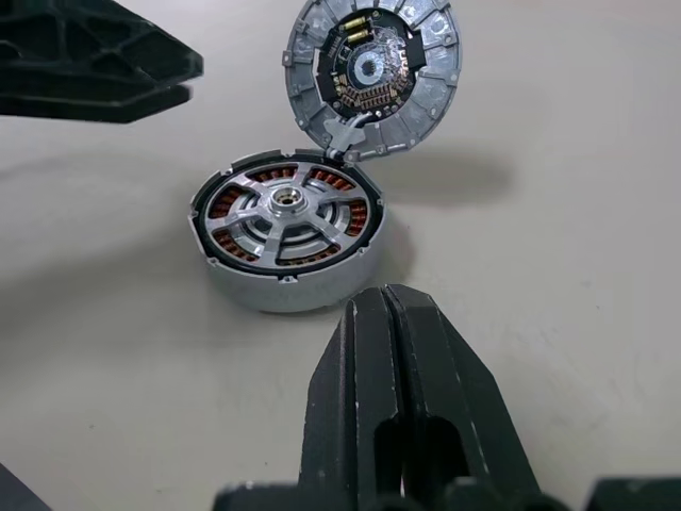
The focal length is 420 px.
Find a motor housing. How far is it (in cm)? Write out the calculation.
Pixel: (291, 290)
Opposite edges: (207, 261), (382, 197)
Size in the image = √((382 − 207)² + (261 − 197)²) = 186 px
Physical size ≈ 8.7 cm
Distance = focal length × physical size / size in the image = 420 × 8.7 / 186 = 19.6 cm
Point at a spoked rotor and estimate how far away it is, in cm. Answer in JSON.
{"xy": [285, 199], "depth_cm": 20.2}
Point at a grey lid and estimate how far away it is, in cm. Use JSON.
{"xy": [431, 76], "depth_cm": 20.5}
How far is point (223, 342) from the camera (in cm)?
18.0
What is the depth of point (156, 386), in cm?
16.6
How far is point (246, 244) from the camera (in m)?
0.189
